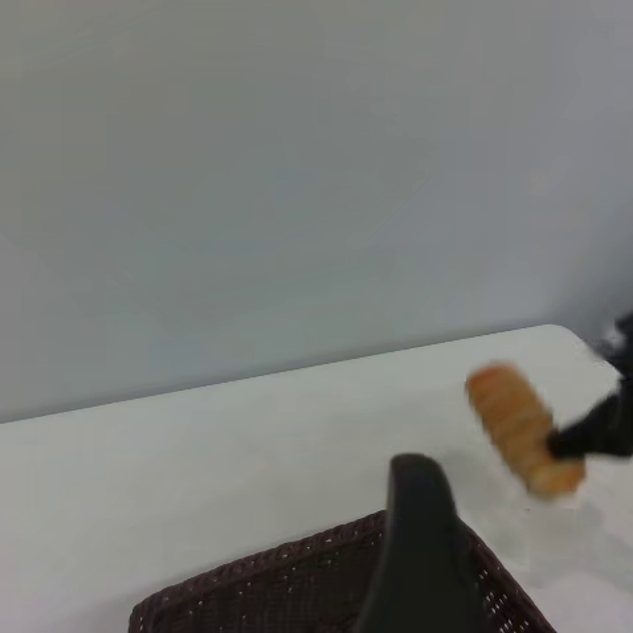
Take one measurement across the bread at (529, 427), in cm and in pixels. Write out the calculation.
Physical span: about 5.1 cm
Edge pixels: (498, 449), (549, 414)
Span in the image = sqrt((549 - 498)^2 + (449 - 414)^2) = 62 px
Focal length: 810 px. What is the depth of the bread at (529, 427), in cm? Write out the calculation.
Distance from the camera = focal length * physical span / span in the image = 810 * 5.1 / 62 = 66.6 cm
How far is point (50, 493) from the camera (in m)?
0.77
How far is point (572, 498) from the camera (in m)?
0.88
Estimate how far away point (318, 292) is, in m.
0.93
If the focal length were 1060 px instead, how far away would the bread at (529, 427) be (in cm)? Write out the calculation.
Distance from the camera = focal length * physical span / span in the image = 1060 * 5.1 / 62 = 87.2 cm
